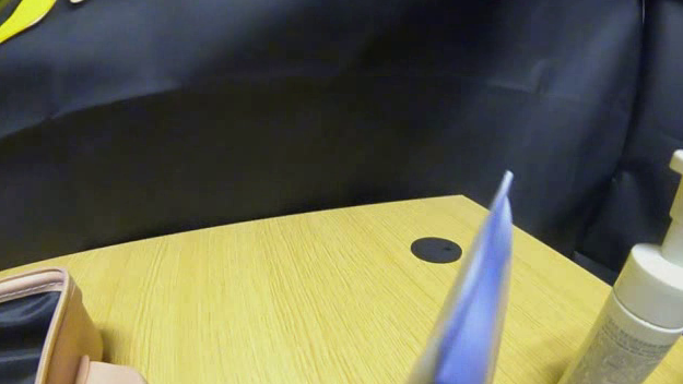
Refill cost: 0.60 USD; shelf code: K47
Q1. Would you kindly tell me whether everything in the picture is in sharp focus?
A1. No, the blue pointed object in the foreground is blurry.

Q2. Please determine how far apart the point at (499, 160) and the white pump bottle near (639, 315) are. (Unit: inches)
A2. Approx. 14.3 inches

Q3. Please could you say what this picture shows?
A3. It shows a light wooden tabletop in front of a dark backdrop, with a pinkish case, a white pump bottle and a blurry blue pointed object in view.

Q4. distance camera the point at (546, 142)
(Unit: inches)
A4. Approx. 17.5 inches

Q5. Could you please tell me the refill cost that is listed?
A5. 0.60 USD

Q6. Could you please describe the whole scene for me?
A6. A light wood-grain surface with a round black disc on it stands against a dark, slightly creased backdrop. A pinkish case with a black interior is at the lower left, and a white pump bottle is at the right. A blurry blue pointed object rises from the bottom edge, and something yellow is partly visible in the top left corner.

Q7. Check the photo: how much farther is the point at (539, 298) than the white pump bottle near (639, 315) in inches?
A7. Approx. 5.7 inches

Q8. From the camera's point of view, how much farther is the point at (636, 194) than the point at (338, 290) in inches?
A8. Approx. 6.0 inches

